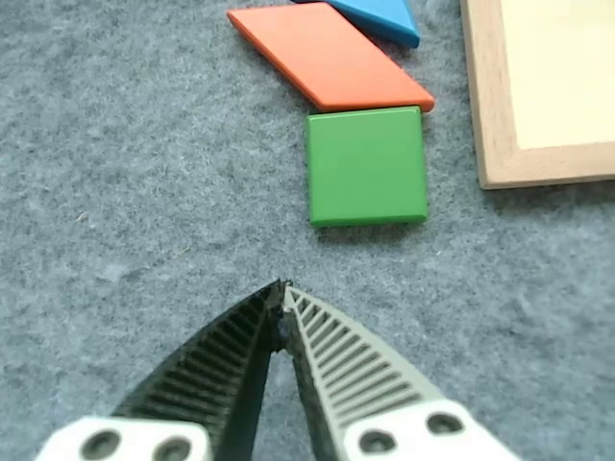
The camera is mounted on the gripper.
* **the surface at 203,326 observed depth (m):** 0.143
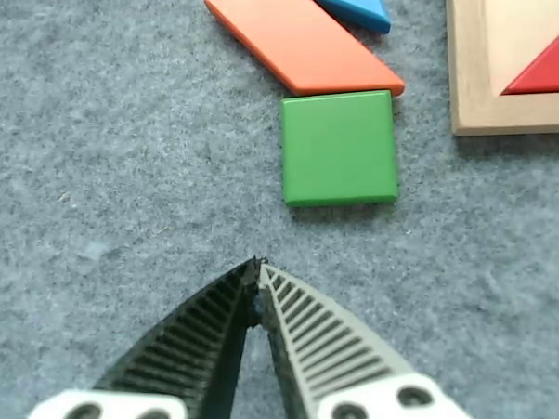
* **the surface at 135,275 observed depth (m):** 0.146
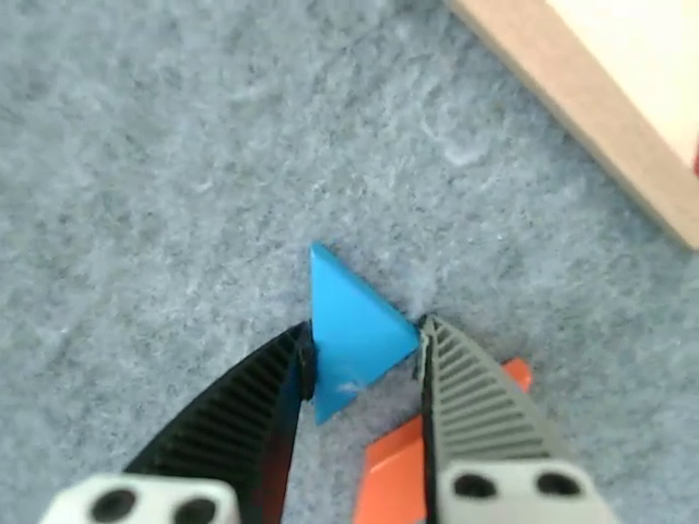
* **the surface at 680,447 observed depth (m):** 0.143
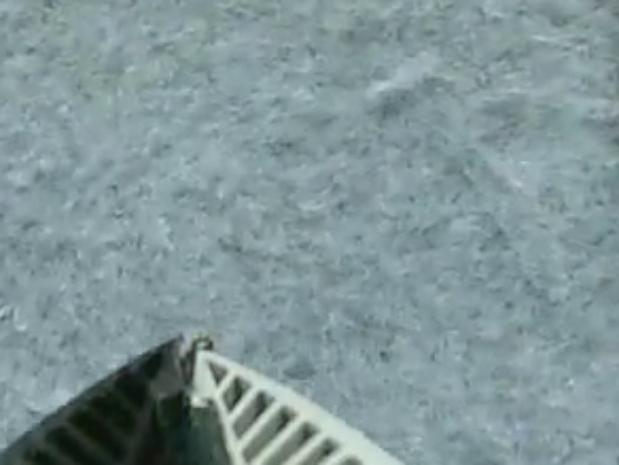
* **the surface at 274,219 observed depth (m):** 0.206
